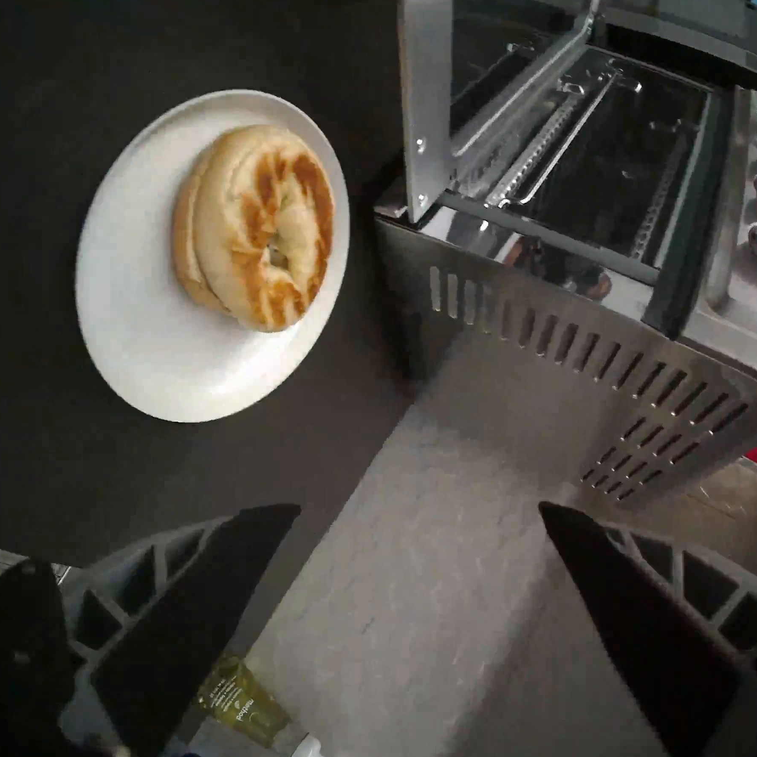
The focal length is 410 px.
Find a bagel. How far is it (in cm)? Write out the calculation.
Position in the image: (255, 227)
Endpoints: (232, 317), (276, 125)
Span in the image = sqrt((276 - 232)**2 + (317 - 125)**2) = 197 px
True span ~ 9.6 cm
Depth = focal length * true span / span in the image = 410 * 9.6 / 197 = 20.0 cm
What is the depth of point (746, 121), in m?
0.313
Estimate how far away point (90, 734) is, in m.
0.045
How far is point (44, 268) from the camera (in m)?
0.144
